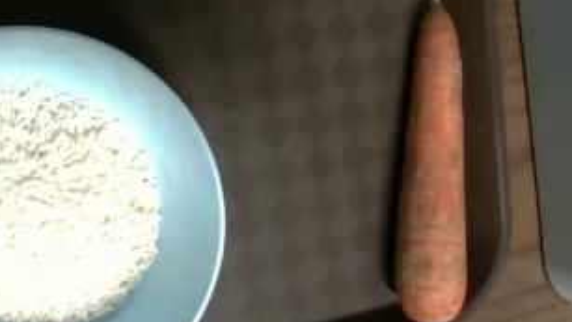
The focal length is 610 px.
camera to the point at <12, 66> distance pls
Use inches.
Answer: I'd estimate 7.4 inches.
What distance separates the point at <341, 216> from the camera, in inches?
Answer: Its depth is about 10.3 inches.
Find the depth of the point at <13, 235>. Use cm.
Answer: Roughly 19.1 centimetres.
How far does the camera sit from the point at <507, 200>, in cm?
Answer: The depth is 27.8 centimetres.
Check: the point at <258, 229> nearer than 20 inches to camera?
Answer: yes
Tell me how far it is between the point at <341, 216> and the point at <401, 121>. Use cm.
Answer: Best guess: 4.7 centimetres.
